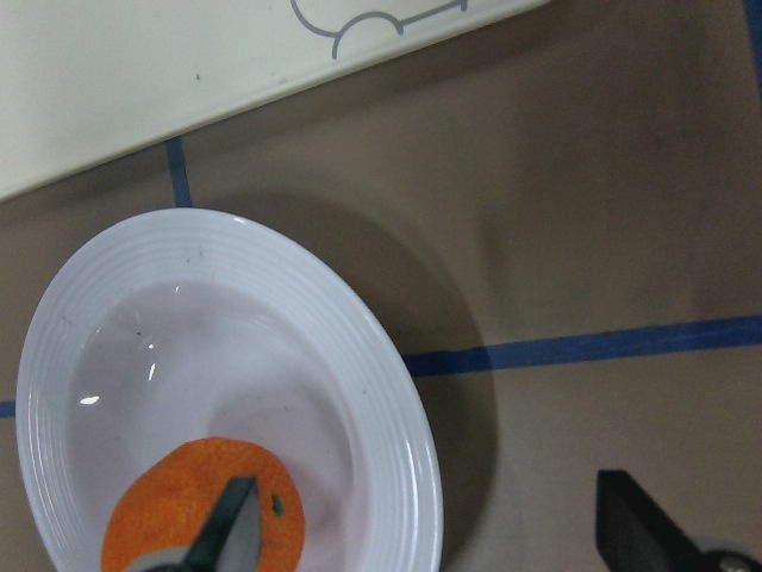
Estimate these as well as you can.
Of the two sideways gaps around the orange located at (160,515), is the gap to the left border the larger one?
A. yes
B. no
B.
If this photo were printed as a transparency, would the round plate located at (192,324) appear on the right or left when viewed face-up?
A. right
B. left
B.
